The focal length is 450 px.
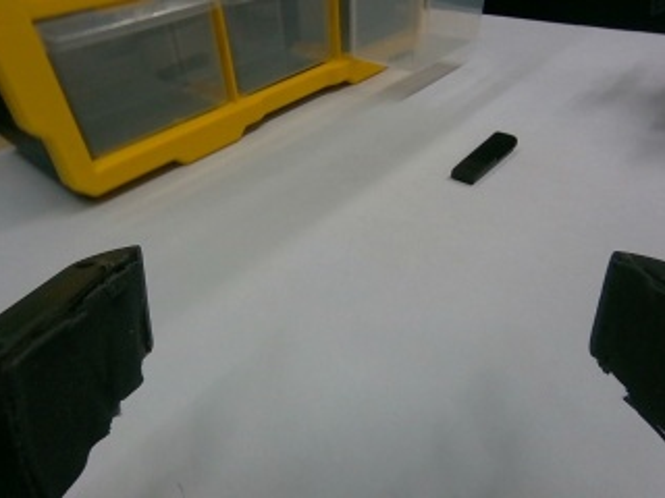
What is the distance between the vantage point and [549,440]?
15.8 centimetres

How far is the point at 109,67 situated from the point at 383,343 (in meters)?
0.23

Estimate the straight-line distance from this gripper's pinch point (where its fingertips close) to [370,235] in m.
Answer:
0.14

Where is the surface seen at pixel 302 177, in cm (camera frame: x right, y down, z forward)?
(-2.0, -4.8, 30.4)

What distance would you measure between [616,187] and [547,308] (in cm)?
12.2

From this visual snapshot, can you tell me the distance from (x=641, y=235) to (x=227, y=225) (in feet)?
0.75

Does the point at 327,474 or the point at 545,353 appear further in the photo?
the point at 545,353

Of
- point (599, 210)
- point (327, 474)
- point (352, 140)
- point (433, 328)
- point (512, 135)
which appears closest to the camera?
point (327, 474)

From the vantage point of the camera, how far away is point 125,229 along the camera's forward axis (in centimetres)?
26.8

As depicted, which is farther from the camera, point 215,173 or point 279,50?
point 279,50

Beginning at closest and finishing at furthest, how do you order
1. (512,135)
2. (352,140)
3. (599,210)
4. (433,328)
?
(433,328)
(599,210)
(512,135)
(352,140)

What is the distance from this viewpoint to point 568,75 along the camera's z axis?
1.370ft

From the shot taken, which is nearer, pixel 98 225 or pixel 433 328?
pixel 433 328

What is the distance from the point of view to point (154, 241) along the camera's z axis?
25.7cm

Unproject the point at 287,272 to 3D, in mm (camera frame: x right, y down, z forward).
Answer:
(-23, 12, 232)

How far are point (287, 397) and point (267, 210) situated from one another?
131mm

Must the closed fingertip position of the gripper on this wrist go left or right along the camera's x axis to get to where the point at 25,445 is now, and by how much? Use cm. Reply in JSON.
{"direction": "left", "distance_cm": 4.9}

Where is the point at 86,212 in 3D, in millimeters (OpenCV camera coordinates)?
(-157, -23, 285)

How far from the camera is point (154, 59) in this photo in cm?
28.8

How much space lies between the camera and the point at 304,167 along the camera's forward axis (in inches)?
12.43

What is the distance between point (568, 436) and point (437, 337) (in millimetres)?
60

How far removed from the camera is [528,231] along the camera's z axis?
248mm

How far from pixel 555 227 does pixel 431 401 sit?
13.5cm

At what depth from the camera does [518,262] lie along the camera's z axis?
0.751 ft

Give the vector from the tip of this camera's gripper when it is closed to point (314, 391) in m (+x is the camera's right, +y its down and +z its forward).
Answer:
(-0.016, 0.049, 0.065)

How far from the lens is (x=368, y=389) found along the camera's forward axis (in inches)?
6.99

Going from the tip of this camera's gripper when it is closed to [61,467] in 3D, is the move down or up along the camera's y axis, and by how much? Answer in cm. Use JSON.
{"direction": "down", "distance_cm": 2.4}
